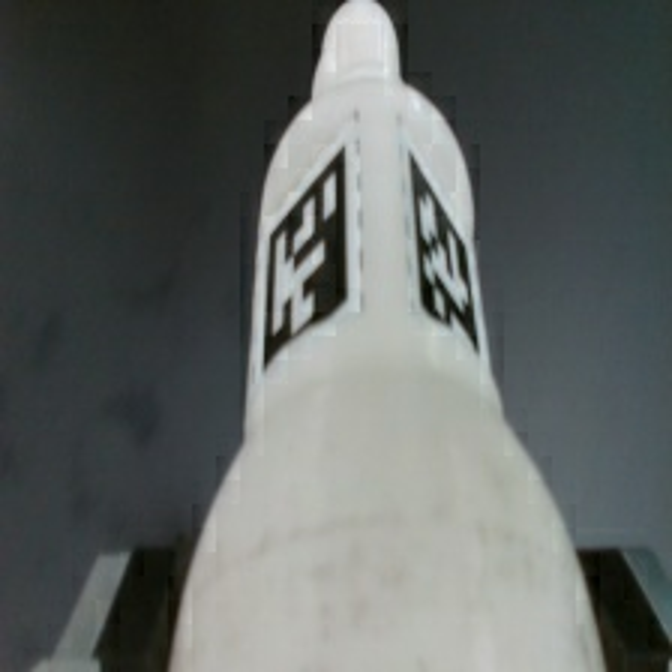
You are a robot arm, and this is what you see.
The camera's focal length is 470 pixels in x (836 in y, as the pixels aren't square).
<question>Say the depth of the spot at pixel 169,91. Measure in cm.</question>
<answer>21.9 cm</answer>
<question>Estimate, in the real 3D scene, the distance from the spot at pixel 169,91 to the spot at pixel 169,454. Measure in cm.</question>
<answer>9.3 cm</answer>
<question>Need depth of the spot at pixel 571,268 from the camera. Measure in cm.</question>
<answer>23.9 cm</answer>
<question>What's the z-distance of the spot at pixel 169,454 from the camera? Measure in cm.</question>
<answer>20.4 cm</answer>
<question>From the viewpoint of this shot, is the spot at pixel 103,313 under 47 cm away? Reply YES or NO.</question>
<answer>YES</answer>
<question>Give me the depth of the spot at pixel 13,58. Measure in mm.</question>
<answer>210 mm</answer>
